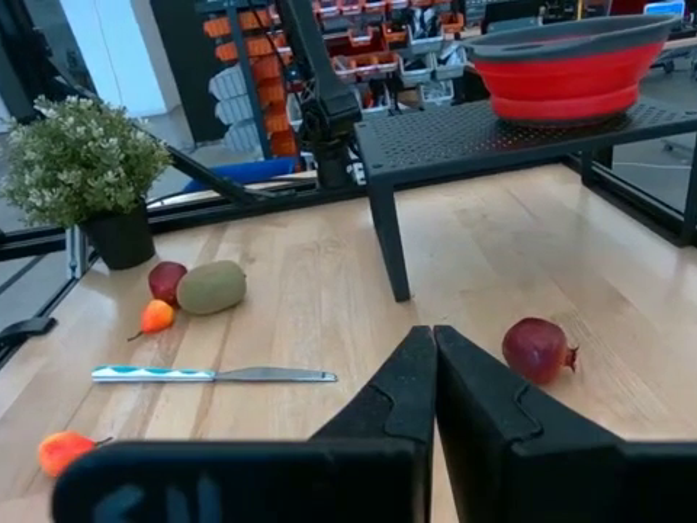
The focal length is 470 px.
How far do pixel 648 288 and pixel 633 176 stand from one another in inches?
111.63

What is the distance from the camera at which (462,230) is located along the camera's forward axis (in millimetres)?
592

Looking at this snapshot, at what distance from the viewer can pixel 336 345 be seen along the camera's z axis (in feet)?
1.418

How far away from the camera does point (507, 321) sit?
415 mm

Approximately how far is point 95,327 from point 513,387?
0.560 metres

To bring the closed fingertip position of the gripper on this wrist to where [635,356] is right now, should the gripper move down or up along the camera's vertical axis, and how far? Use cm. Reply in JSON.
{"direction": "down", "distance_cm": 5.5}

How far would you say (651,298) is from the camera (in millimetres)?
405

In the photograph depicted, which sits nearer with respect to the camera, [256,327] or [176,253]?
[256,327]

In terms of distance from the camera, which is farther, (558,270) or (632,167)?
(632,167)

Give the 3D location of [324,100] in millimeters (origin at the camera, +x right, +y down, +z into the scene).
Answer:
(-32, -228, 671)

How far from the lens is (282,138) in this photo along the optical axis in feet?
9.860

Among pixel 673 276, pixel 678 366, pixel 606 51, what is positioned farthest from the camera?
pixel 673 276

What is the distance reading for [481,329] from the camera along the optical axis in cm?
41.2

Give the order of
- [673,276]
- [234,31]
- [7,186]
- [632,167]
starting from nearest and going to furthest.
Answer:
[673,276], [7,186], [234,31], [632,167]

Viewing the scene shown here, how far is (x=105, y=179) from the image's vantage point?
22.17 inches

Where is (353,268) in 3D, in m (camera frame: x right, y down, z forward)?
(0.008, 0.008, 0.554)

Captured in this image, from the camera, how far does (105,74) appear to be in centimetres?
501.2

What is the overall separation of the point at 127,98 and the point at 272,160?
3.119 m

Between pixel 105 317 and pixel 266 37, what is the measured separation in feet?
8.176

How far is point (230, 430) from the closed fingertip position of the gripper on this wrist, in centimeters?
29.9

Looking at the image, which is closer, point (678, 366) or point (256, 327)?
point (678, 366)

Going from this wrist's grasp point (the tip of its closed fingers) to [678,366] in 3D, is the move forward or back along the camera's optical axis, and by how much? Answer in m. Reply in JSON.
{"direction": "forward", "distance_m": 0.222}

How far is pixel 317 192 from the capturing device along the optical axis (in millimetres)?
745

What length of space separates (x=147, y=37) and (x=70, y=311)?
514.6 centimetres

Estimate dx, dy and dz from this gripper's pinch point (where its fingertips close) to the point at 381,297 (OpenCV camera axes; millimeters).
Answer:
(16, 18, 382)

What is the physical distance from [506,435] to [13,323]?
25.54 inches

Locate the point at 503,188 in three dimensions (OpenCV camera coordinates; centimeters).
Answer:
(23.4, -11.1, 69.1)
